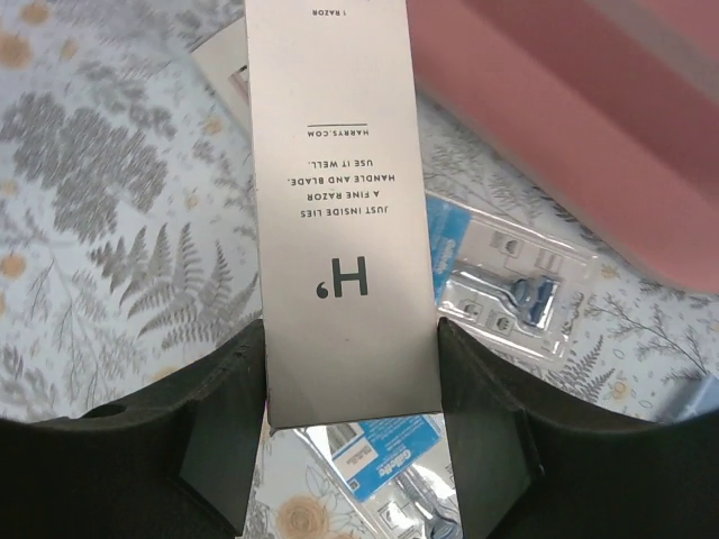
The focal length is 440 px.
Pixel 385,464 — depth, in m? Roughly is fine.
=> 0.33 m.
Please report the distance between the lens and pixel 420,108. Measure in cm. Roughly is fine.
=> 37 cm.
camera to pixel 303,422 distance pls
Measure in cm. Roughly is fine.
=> 14 cm.
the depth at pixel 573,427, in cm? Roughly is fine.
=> 6 cm.
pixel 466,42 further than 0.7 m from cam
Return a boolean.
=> False
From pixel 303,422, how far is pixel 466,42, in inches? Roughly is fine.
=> 13 in.
